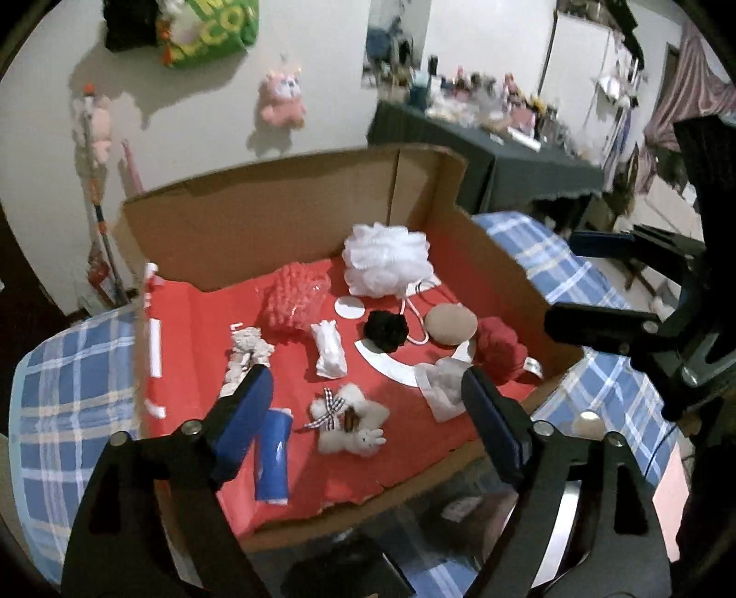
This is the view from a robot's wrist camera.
(1) To make the tan round sponge's bounding box enclose the blue roll as well, do you extend it on the left or right side?
[1] right [2] left
Solution: [2] left
(2) A speaker who always confuses left and right asks for 'the left one' of the checked bow and the tan round sponge in this picture. Which do they actually want, the tan round sponge or the checked bow?
[1] the tan round sponge [2] the checked bow
Solution: [1] the tan round sponge
(3) In a depth visualization where nearer surfaces are drawn brighter, which would appear darker, the white bath pouf or the blue roll?
[1] the white bath pouf [2] the blue roll
Solution: [1] the white bath pouf
